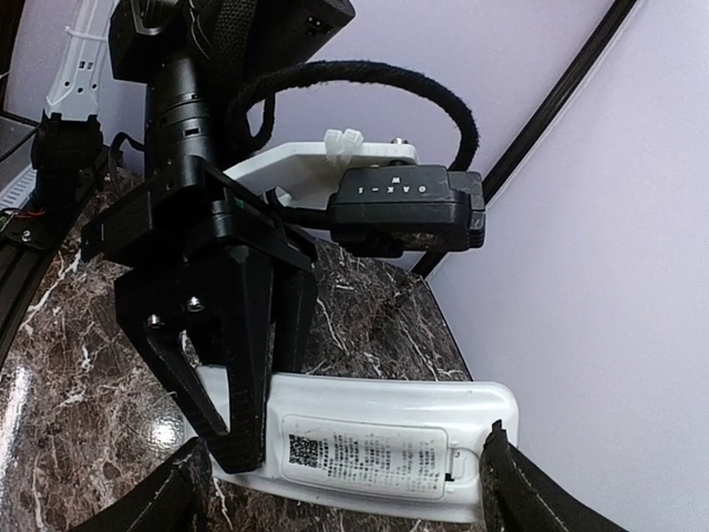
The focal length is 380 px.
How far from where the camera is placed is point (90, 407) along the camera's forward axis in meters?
0.286

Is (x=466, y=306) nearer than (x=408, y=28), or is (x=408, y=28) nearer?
(x=408, y=28)

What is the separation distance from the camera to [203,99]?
0.158 metres

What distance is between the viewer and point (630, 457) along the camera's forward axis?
393 mm

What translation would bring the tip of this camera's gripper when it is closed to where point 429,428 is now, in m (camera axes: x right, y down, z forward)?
(0.025, -0.003, 0.012)

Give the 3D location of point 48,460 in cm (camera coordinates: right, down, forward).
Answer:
(-25.2, 16.5, 22.6)

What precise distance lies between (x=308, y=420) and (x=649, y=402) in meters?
0.553

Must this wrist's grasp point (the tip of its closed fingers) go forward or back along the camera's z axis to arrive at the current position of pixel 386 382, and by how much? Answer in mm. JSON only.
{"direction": "forward", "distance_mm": 29}

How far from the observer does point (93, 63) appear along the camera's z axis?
12.57 inches

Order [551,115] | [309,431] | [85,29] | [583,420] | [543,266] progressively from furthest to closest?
1. [551,115]
2. [543,266]
3. [583,420]
4. [85,29]
5. [309,431]

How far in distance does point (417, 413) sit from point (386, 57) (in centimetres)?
63.9

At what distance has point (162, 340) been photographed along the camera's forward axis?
132mm

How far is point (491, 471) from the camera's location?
8.4 cm

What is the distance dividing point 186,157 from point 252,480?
119mm

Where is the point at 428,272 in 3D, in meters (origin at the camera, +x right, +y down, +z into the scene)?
(0.208, 0.012, 0.924)

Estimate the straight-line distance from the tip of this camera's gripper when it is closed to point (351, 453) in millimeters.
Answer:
21

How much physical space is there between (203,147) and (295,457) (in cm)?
12.8

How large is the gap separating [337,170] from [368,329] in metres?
0.505

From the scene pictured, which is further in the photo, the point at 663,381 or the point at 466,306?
the point at 466,306

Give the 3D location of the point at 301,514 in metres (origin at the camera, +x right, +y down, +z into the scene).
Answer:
(-0.042, 0.249, 0.325)

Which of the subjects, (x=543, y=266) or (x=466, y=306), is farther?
(x=466, y=306)

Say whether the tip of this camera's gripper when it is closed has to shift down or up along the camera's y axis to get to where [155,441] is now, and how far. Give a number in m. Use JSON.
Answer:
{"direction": "down", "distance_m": 0.113}

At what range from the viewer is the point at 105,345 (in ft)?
1.125

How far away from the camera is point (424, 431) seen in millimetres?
106

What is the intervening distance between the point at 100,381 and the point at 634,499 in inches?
27.24

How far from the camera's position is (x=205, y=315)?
12.5cm

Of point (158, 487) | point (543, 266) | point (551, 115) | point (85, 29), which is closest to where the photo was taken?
point (158, 487)
